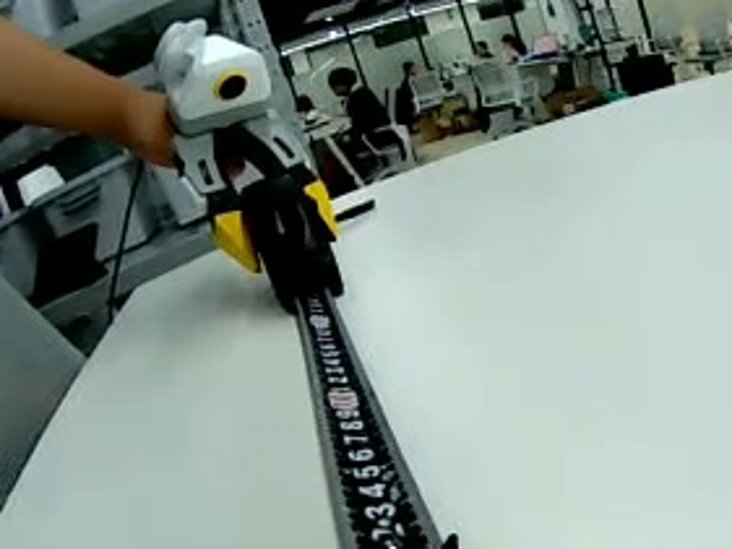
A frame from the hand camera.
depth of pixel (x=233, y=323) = 38 cm
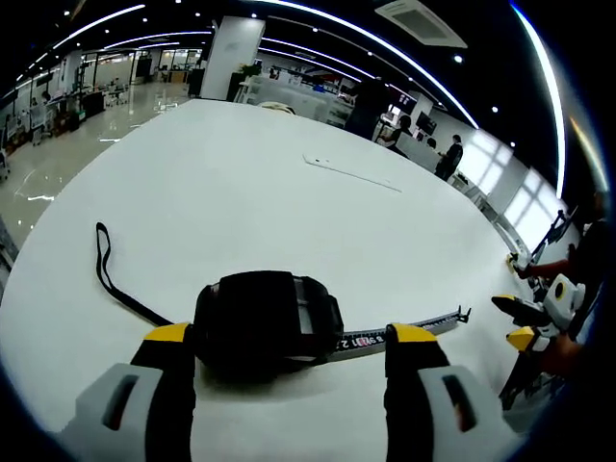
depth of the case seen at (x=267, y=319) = 8 cm
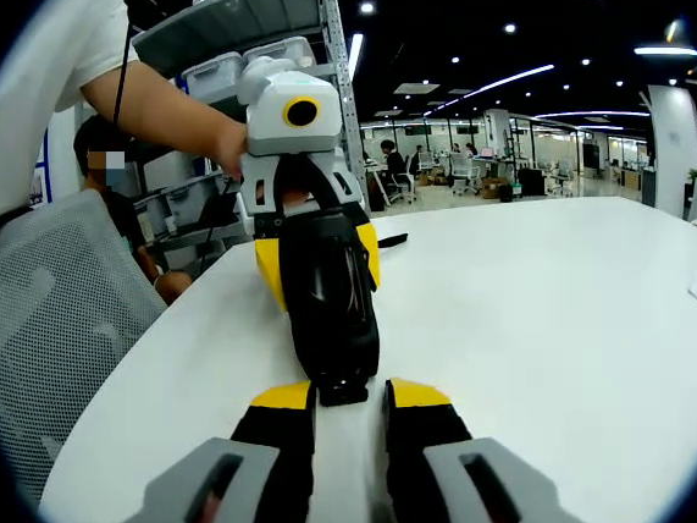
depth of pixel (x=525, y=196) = 367 cm
